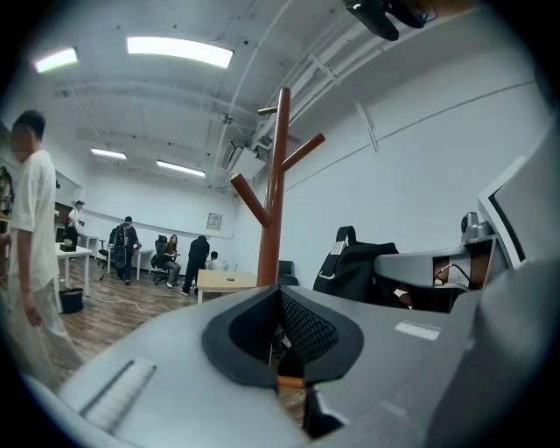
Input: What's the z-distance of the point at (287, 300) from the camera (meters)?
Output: 0.090 m
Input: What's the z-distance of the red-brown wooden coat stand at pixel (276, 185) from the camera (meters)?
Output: 0.218 m
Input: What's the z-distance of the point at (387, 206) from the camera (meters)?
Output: 0.794 m
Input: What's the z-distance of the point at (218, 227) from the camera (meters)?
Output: 4.443 m
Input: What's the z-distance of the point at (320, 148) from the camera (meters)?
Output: 1.521 m
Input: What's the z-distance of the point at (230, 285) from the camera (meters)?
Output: 1.568 m
